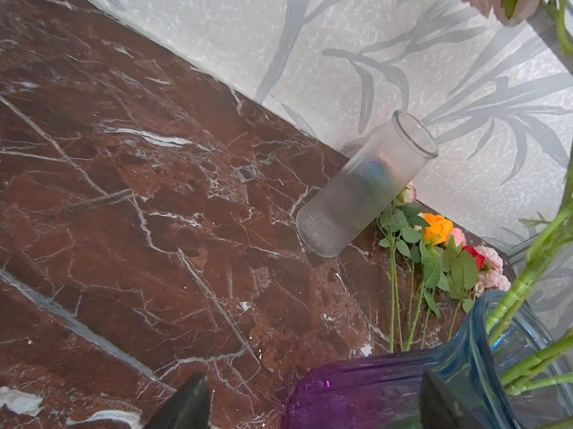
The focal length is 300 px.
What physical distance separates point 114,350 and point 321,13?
507 mm

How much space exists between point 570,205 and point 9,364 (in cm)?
36.8

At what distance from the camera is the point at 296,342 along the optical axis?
349mm

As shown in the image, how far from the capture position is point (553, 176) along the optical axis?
2.155 ft

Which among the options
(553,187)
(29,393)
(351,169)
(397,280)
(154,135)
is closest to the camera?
(29,393)

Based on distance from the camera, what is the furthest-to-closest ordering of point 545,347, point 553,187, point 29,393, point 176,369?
1. point 553,187
2. point 176,369
3. point 29,393
4. point 545,347

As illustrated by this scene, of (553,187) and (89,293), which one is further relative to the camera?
(553,187)

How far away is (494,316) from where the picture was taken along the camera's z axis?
0.176 meters

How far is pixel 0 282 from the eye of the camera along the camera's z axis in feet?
0.839

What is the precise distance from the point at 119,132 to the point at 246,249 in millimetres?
199

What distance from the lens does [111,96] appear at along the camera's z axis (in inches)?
16.05

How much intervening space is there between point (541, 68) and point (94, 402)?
2.465 ft

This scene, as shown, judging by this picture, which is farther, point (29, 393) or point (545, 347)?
point (29, 393)

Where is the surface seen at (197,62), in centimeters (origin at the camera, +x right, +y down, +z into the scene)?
(-14.9, -24.2, 53.8)

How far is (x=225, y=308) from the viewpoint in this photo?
12.98 inches

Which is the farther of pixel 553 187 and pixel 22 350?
pixel 553 187

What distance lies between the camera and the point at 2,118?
326mm

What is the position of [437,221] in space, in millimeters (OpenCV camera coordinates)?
(295, 13, 570)

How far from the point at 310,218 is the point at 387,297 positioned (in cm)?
17.5

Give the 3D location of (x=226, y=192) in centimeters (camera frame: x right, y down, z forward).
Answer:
(-7.7, -2.8, 41.8)

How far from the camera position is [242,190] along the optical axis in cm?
43.3

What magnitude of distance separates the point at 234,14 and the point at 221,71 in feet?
0.294

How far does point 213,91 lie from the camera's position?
1.708ft
